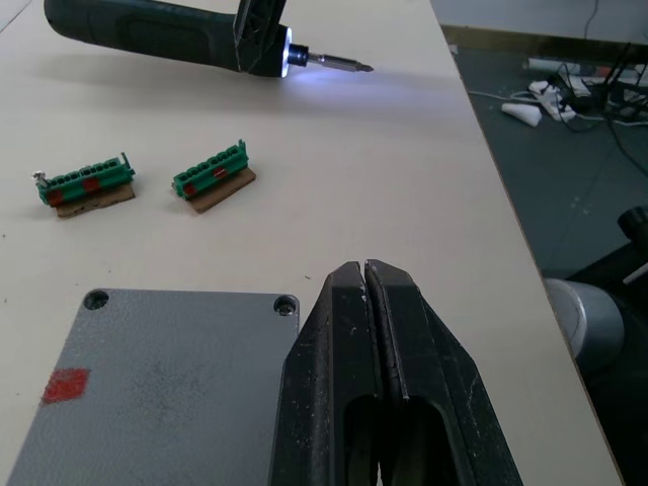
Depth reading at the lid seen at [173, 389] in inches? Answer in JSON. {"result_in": 4.1}
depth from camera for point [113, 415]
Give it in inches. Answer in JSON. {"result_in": 3.9}
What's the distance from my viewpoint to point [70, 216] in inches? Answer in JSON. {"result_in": 8.0}
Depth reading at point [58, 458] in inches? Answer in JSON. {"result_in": 3.6}
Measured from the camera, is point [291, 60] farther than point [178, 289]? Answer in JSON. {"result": true}
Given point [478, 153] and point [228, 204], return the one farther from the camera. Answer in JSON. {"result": "point [478, 153]"}
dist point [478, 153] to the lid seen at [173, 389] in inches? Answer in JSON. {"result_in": 8.9}
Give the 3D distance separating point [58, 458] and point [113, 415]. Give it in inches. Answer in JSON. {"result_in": 0.5}
